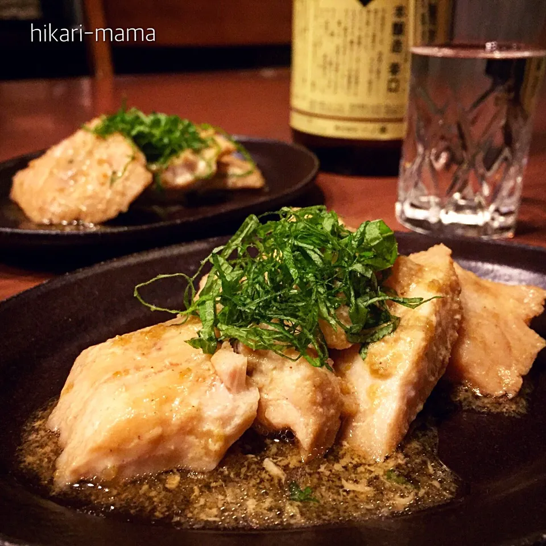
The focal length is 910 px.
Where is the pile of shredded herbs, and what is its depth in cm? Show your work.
Location: (294, 285)
Edge pixels: (144, 303), (387, 272)
Apparent size = sqrt((387 - 144)^2 + (303 - 272)^2) = 245 px
Real size: about 7.8 cm
Depth = focal length * real size / apparent size = 910 * 7.8 / 245 = 29.0 cm
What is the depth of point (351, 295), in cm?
28.5
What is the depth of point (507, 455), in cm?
27.5
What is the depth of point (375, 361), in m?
0.287
